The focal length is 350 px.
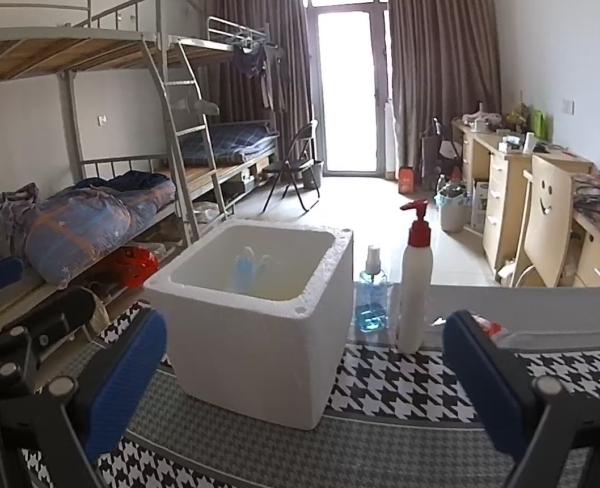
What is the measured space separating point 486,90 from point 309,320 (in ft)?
12.489

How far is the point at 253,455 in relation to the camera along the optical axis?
30.8 centimetres

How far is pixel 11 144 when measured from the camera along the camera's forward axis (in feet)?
5.456

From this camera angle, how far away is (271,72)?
336.9 centimetres

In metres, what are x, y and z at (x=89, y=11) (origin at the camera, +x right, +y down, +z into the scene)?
(-1.021, -1.080, 1.150)

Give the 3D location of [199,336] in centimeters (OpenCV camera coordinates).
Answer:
(-9.4, 8.8, 31.2)

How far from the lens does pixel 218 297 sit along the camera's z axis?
29.2 centimetres

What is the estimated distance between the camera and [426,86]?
3.245 meters

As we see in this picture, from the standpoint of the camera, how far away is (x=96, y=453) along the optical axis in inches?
2.50

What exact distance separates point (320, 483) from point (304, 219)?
2.706 metres

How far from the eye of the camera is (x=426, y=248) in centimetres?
38.2

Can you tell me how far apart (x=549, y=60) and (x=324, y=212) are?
2.286 meters

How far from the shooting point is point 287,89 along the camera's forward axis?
360.5cm

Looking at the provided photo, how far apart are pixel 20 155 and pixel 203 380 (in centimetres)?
240.4

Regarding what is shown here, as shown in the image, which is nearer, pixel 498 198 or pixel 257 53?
pixel 498 198

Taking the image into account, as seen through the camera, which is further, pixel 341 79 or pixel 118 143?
pixel 341 79

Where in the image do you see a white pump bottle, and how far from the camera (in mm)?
(415, 282), 387 mm

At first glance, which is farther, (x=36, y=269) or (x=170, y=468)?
(x=36, y=269)
